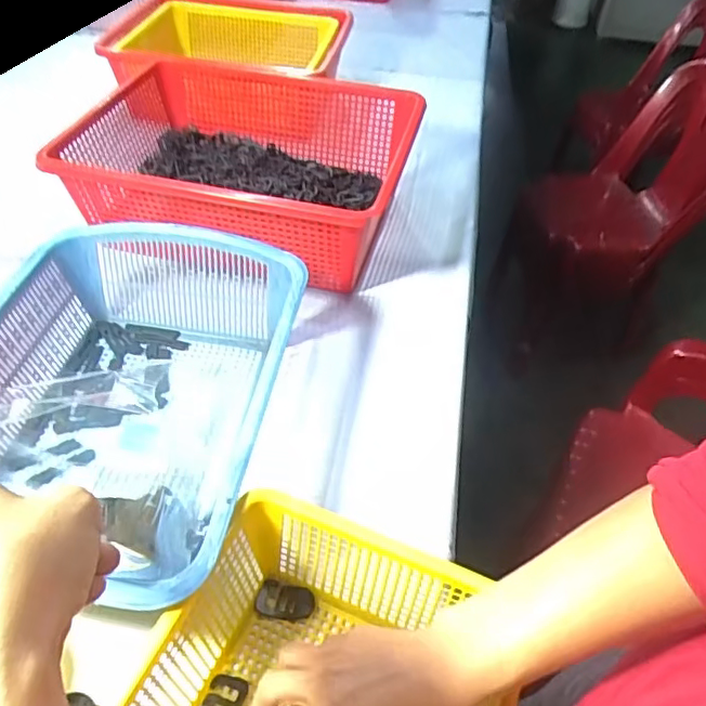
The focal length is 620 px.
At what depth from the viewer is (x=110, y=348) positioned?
2.093 feet

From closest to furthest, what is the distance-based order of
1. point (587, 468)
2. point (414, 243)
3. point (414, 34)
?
point (414, 243), point (587, 468), point (414, 34)

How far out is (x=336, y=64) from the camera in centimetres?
115.1

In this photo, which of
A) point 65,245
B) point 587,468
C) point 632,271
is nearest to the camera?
point 65,245

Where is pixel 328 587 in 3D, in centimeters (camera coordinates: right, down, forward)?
(-1.8, 17.5, 46.2)

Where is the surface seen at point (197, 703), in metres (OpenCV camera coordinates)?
(-0.104, 0.235, 0.413)

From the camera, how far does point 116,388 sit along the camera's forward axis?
607 millimetres

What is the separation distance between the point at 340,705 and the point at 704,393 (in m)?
0.83

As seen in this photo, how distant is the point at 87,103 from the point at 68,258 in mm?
470

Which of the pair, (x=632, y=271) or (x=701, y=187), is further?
(x=632, y=271)

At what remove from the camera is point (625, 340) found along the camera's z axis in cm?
173.5

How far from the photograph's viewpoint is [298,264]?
0.59 metres

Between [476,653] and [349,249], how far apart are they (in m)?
0.42

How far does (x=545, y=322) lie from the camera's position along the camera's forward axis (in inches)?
67.34

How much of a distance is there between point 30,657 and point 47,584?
0.02 meters

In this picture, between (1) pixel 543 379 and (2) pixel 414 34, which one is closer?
(2) pixel 414 34

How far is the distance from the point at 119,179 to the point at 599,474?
30.11 inches

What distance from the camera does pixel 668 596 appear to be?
11.45 inches

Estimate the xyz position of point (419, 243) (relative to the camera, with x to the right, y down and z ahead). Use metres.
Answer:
(0.085, -0.140, 0.787)

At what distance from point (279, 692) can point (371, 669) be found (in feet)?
0.21

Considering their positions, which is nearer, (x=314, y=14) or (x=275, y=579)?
(x=275, y=579)

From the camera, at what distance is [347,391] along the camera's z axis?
697mm

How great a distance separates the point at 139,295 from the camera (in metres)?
0.66
